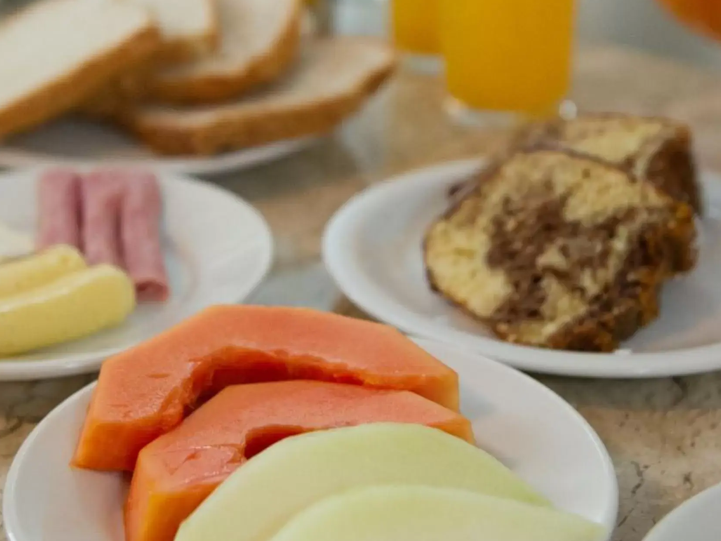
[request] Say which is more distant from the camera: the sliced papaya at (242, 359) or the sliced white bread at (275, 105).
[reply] The sliced white bread is farther.
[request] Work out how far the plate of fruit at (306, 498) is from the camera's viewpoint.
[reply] It's roughly 0.553 metres from the lens.
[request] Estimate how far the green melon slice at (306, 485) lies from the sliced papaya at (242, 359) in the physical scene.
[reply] The distance is about 0.080 metres.
